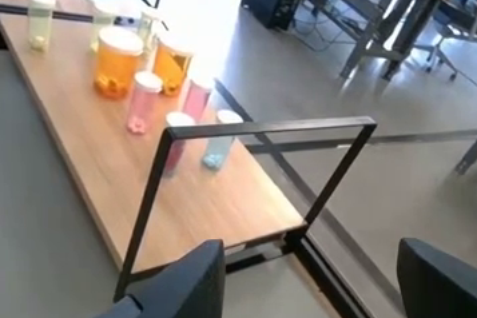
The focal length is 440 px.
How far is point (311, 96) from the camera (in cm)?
288.1
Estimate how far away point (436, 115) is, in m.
3.553
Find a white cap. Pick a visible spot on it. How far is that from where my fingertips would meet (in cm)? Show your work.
Where the fingertips would meet: at (323, 263), depth ≈ 10.9 cm
White cap: at (118, 38), depth ≈ 45.0 cm
Ahead = object depth − fingertip depth = 45.0 − 10.9 = 34.1 cm
Right of the fingertips ≈ -18.0 cm
Down from the fingertips ≈ -17.4 cm
Distance = √(ahead² + right² + down²) = √(34.1² + (-18.0)² + (-17.4)²) = 42.3 cm
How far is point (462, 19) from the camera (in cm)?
357.5
